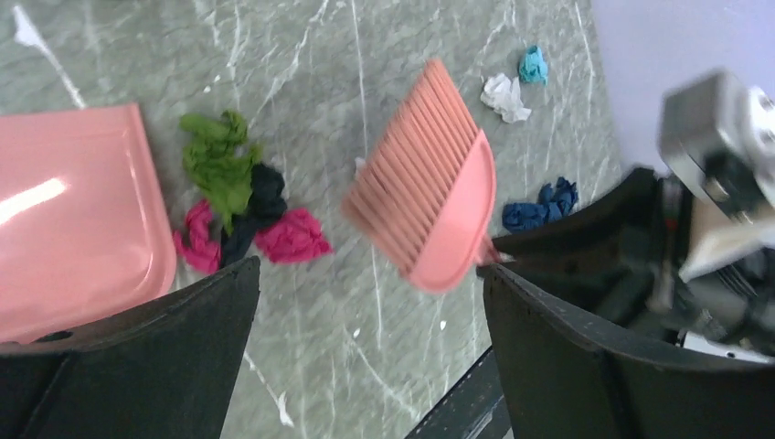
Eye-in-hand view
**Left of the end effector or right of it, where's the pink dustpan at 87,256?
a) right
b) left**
b)

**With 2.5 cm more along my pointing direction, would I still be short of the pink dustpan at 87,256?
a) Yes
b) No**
a)

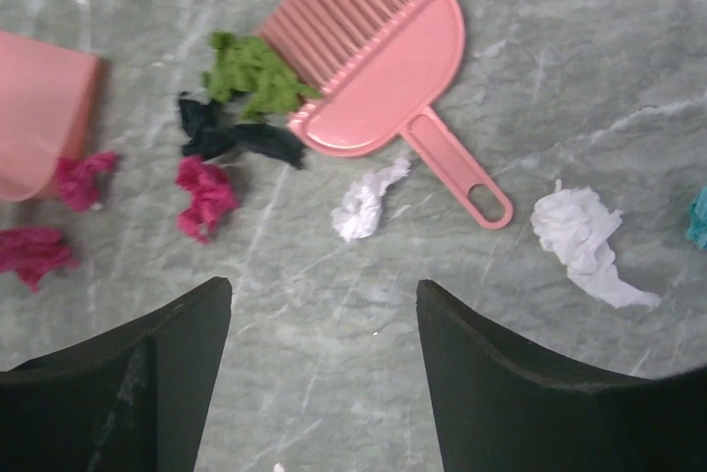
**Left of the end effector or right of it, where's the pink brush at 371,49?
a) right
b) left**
a)

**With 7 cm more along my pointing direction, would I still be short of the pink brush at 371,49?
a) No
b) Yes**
b)

